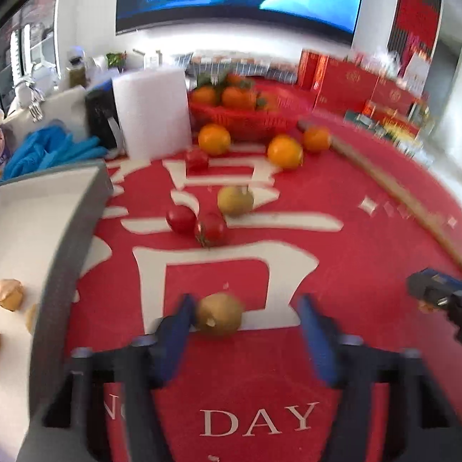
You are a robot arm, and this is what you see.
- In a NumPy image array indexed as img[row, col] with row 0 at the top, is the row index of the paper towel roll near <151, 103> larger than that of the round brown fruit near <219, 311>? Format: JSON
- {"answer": "no"}
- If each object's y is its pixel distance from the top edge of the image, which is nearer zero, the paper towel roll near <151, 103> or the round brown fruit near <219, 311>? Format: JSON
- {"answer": "the paper towel roll"}
